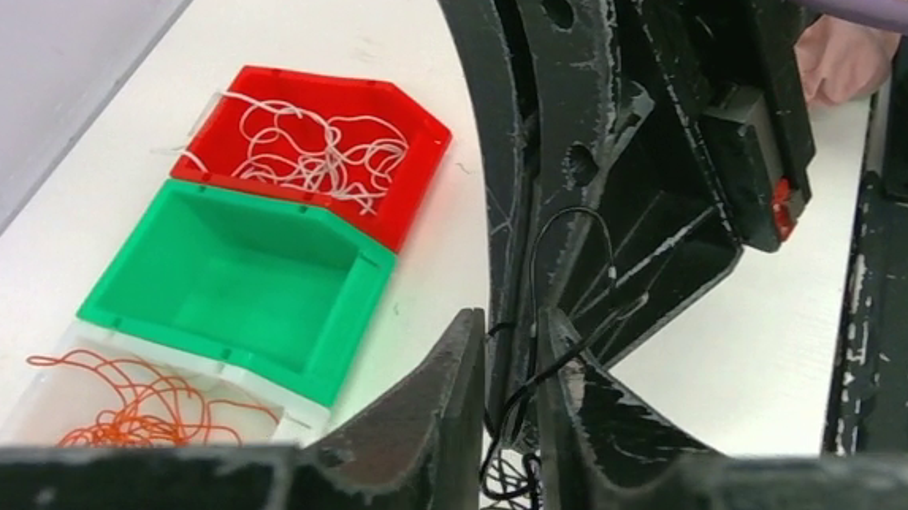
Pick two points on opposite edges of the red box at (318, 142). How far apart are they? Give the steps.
True size ≈ 18.4 cm
Opposite edges: (216, 108), (431, 180)
Size in pixels = √((431 − 216)² + (180 − 108)²) = 227 px
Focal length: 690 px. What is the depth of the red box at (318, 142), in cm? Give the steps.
Depth = focal length × true size / size in pixels = 690 × 18.4 / 227 = 55.9 cm
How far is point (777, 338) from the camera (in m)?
0.466
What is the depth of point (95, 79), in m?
0.702
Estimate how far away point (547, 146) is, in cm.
15.0
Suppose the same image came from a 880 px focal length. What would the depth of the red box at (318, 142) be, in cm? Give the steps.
Depth = focal length × true size / size in pixels = 880 × 18.4 / 227 = 71.3 cm
